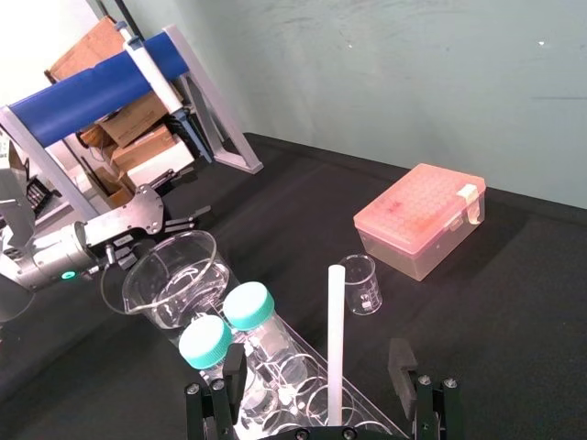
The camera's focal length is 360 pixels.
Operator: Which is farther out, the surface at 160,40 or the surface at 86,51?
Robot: the surface at 86,51
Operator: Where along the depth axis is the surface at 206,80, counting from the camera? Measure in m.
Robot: 0.625 m
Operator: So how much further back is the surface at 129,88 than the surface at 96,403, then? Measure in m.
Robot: 0.180 m
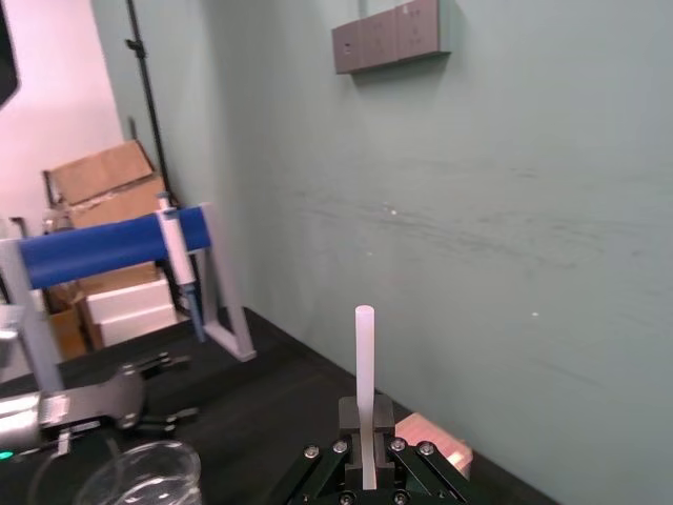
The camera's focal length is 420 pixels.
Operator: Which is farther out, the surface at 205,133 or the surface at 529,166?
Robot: the surface at 205,133
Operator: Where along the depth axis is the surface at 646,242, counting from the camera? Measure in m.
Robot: 0.549 m
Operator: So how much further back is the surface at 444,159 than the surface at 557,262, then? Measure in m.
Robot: 0.116 m
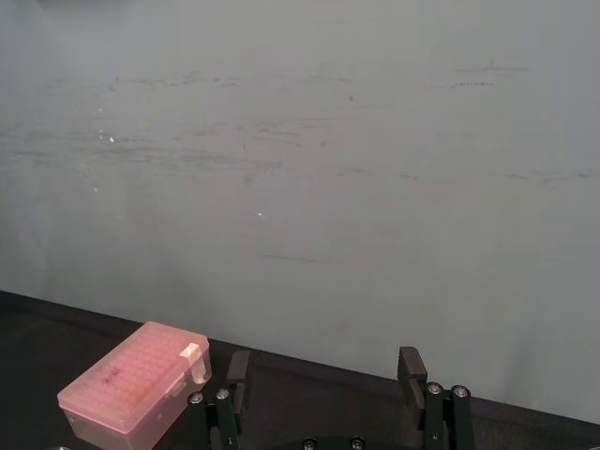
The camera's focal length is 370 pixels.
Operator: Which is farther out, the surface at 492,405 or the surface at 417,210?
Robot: the surface at 417,210
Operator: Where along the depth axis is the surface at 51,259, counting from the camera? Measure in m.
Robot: 0.985 m
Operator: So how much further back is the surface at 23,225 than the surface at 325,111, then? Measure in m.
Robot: 0.379 m
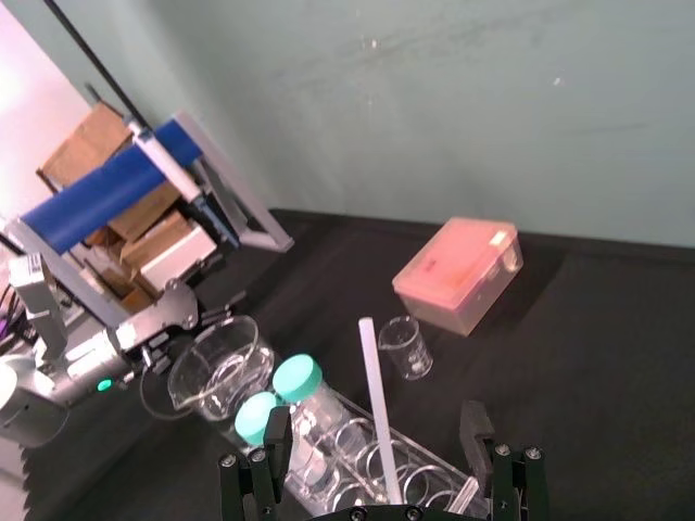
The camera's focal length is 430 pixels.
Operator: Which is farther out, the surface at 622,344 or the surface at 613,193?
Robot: the surface at 613,193
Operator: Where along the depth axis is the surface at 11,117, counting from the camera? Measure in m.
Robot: 2.137 m
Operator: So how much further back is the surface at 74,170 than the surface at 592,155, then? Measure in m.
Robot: 0.943 m
